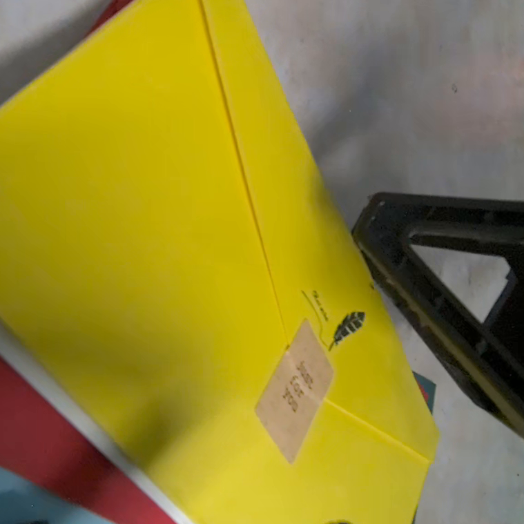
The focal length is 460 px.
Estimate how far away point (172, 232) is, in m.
0.12
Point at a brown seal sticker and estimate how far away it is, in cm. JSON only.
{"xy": [290, 404], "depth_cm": 15.6}
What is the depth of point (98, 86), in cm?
10.3
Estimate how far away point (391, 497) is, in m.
0.20
